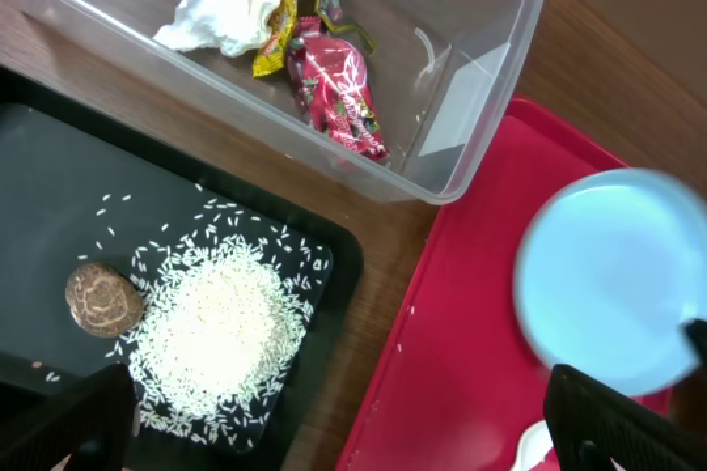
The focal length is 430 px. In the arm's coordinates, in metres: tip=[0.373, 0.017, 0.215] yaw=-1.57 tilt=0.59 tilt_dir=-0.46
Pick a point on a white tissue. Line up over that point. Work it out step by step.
White tissue: at (216, 24)
Where the gripper would land: (254, 303)
Error right in the picture ≈ -0.031 m
Error up in the picture ≈ 0.190 m
Picture right, in the arm's axes = (cos(yaw), sin(yaw)) = (cos(-1.57), sin(-1.57)) = (0.001, -1.000)
Picture up, in the arm's axes = (-sin(yaw), cos(yaw)) = (1.000, 0.001)
Move = error right · picture right + error up · picture up = -0.031 · (0.001, -1.000) + 0.190 · (1.000, 0.001) = (0.190, 0.031) m
Target = tip + move = (0.373, 0.017) + (0.190, 0.031) = (0.563, 0.048) m
Length of the move = √(0.190² + 0.031²) = 0.193 m
Lined up before the move (within 0.02 m)? 0.193 ≥ 0.02, so no
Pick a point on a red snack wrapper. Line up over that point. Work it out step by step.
Red snack wrapper: at (326, 64)
Where the gripper would land: (254, 303)
Error right in the picture ≈ 0.044 m
Error up in the picture ≈ 0.168 m
Picture right, in the arm's axes = (cos(yaw), sin(yaw)) = (cos(-1.57), sin(-1.57)) = (0.001, -1.000)
Picture up, in the arm's axes = (-sin(yaw), cos(yaw)) = (1.000, 0.001)
Move = error right · picture right + error up · picture up = 0.044 · (0.001, -1.000) + 0.168 · (1.000, 0.001) = (0.168, -0.044) m
Target = tip + move = (0.373, 0.017) + (0.168, -0.044) = (0.541, -0.027) m
Length of the move = √(0.168² + (-0.044)²) = 0.174 m
Lined up before the move (within 0.02 m)? 0.174 ≥ 0.02, so no
